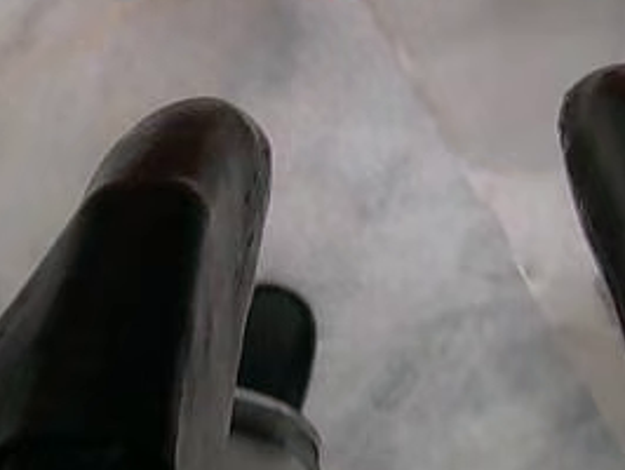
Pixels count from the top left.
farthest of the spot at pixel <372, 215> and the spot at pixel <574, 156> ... The spot at pixel <372, 215>.
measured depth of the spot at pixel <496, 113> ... 649 millimeters.
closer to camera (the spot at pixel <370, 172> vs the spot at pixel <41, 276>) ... The spot at pixel <41, 276>.
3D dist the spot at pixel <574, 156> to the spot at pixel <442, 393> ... 573 millimeters.
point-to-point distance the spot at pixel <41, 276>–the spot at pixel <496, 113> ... 589 millimeters.
